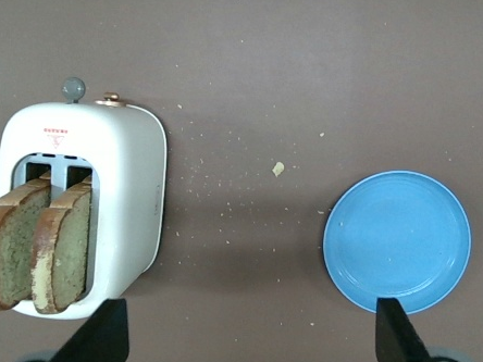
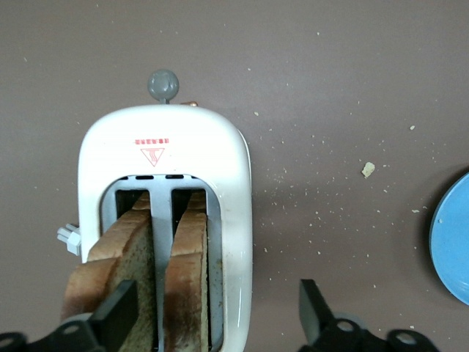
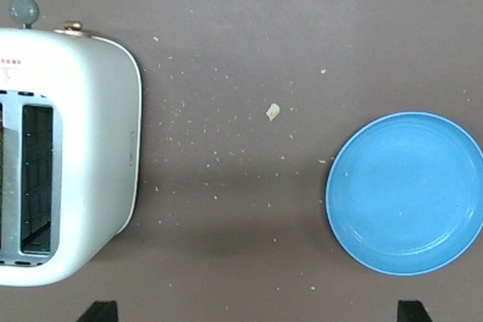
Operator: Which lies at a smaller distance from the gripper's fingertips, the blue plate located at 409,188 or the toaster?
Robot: toaster
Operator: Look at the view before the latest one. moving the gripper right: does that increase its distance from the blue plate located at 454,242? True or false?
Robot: false
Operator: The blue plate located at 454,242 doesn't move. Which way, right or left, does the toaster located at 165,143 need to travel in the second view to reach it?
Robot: right
